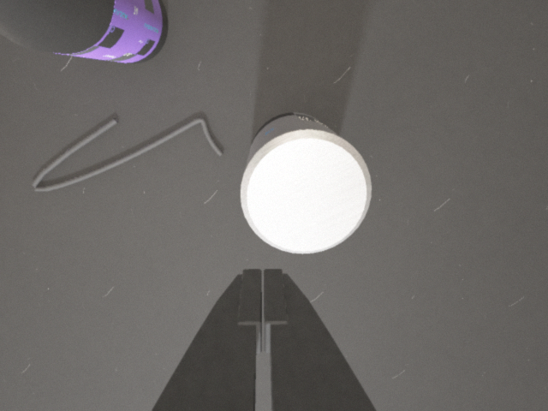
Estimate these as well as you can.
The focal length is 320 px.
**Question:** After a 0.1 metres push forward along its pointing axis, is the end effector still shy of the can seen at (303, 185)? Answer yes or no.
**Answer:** No

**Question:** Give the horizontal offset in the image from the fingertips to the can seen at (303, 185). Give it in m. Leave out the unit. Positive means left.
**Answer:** -0.023

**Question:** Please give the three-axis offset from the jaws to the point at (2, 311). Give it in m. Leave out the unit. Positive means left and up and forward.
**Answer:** (+0.274, -0.148, +0.177)

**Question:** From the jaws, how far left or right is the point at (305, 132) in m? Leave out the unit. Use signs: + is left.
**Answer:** -0.023

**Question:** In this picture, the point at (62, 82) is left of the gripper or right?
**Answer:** left

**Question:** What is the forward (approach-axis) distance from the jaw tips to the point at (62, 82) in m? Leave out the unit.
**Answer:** 0.171

